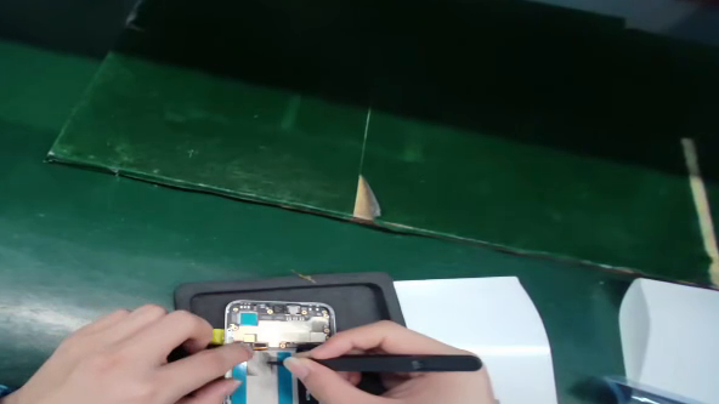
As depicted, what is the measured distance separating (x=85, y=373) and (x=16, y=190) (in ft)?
0.69

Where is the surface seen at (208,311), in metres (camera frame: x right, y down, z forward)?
(-0.093, 0.093, 0.236)

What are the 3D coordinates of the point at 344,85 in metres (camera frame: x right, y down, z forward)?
(-0.020, -0.135, 0.417)

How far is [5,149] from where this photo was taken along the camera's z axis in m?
0.26

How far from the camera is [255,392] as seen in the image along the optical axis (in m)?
0.21

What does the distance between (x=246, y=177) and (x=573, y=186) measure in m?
0.29

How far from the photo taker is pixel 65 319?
0.20 meters

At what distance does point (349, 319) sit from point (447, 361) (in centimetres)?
8.9

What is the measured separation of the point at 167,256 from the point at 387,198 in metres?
0.19

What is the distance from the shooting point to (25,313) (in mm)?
188

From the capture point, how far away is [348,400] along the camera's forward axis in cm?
18.9

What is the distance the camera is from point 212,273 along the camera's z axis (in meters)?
0.26

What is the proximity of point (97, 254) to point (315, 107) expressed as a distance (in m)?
0.26

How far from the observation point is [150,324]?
0.16 metres

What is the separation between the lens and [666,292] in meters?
0.40

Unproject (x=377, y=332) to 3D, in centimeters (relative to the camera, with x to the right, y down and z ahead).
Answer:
(1.3, 9.2, 21.5)

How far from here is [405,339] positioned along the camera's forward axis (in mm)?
210
